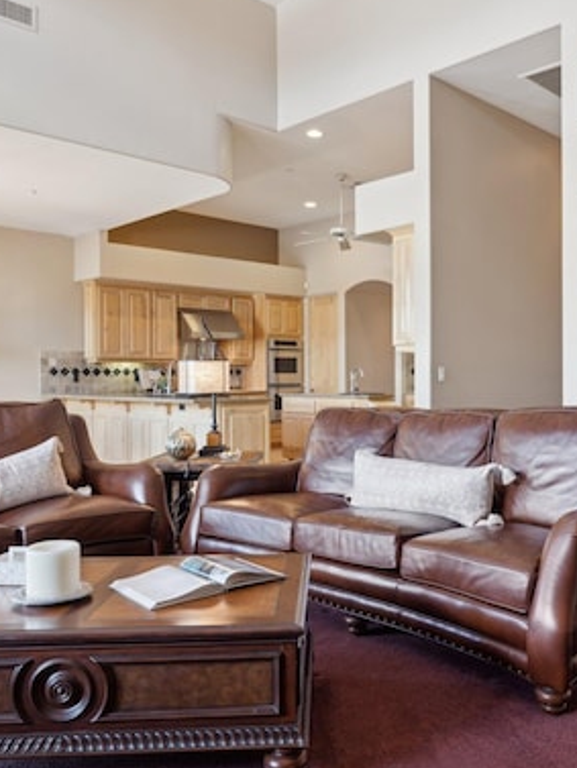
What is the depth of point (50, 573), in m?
1.94
